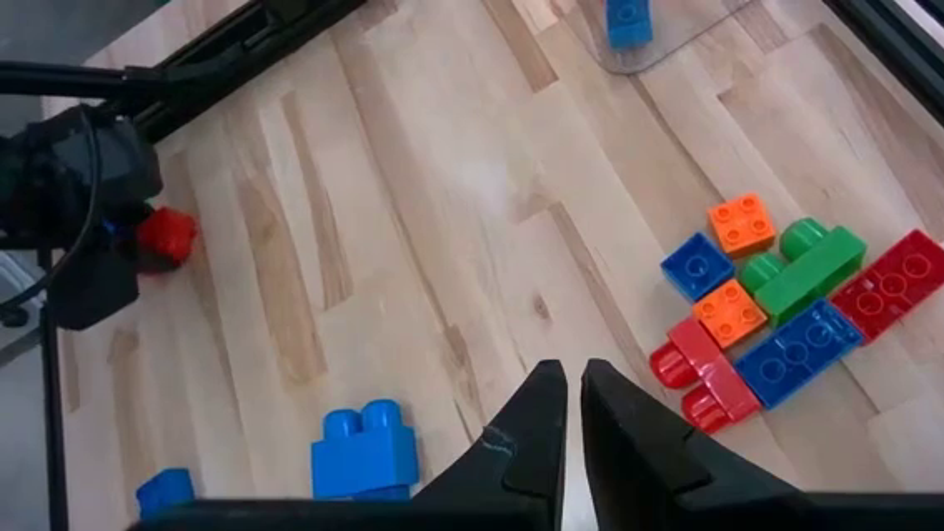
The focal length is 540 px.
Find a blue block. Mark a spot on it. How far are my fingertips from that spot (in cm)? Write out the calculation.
Where the fingertips would meet: pixel (583, 387), depth ≈ 10.9 cm
Blue block: pixel (819, 335), depth ≈ 30.2 cm
Ahead = object depth − fingertip depth = 30.2 − 10.9 = 19.3 cm
Right of the fingertips ≈ 15.2 cm
Down from the fingertips ≈ 0.4 cm
Total distance = √(ahead² + right² + down²) = √(19.3² + 15.2² + 0.4²) = 24.6 cm
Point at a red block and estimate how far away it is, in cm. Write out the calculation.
Location: (916, 267)
Opposite edges: (850, 319), (940, 248)
Span in pixels = √((940 − 850)² + (319 − 248)²) = 115 px
Physical span ≈ 6.2 cm
Depth = focal length × physical span ÷ span in pixels = 540 × 6.2 ÷ 115 = 29.1 cm
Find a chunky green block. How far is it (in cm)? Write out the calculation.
Location: (826, 252)
Opposite edges: (757, 298), (849, 229)
Span in pixels = √((849 − 757)² + (298 − 229)²) = 115 px
Physical span ≈ 6.4 cm
Depth = focal length × physical span ÷ span in pixels = 540 × 6.4 ÷ 115 = 30.1 cm
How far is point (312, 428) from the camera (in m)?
0.409
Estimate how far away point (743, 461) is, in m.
0.066
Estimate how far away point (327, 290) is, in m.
0.441
